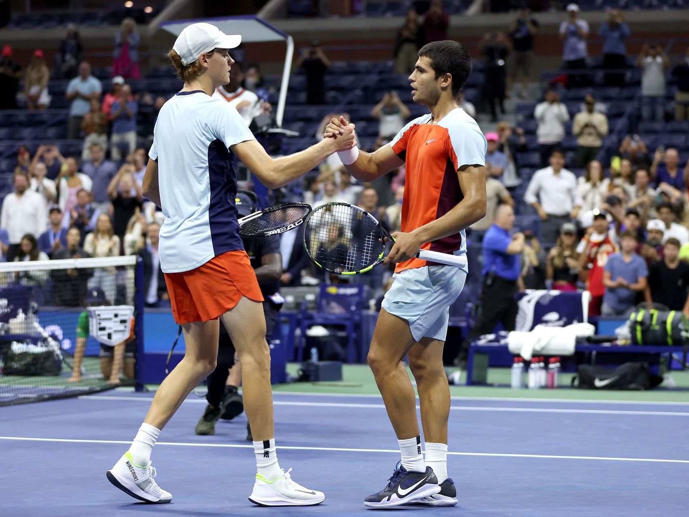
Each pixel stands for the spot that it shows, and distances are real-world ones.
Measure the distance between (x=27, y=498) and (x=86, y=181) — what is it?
13580mm

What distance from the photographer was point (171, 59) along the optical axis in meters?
5.27

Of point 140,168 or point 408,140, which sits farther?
point 140,168

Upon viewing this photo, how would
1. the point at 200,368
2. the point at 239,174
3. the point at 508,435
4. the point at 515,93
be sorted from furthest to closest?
1. the point at 515,93
2. the point at 239,174
3. the point at 508,435
4. the point at 200,368

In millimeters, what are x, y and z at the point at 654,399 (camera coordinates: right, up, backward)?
(3055, -1388, -10422)

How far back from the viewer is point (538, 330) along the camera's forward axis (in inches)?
466

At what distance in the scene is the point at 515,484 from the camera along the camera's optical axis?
223 inches

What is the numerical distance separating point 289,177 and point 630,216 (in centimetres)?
999

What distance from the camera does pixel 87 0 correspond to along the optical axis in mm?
31085

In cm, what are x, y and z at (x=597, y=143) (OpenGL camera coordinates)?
(426, 194, -1783)

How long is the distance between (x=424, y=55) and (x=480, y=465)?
8.40 feet

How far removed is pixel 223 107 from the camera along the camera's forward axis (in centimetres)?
500

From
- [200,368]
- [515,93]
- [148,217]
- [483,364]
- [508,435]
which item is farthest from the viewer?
[515,93]

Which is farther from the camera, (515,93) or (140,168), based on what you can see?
(515,93)

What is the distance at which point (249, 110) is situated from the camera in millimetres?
9408

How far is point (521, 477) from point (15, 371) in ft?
23.7

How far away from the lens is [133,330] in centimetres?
1084

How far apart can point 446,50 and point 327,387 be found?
6681mm

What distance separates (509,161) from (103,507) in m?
13.1

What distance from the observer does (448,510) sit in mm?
4953

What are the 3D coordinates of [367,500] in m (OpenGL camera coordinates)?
(0.11, -1.15, -5.01)

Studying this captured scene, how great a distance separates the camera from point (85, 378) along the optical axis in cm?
1154
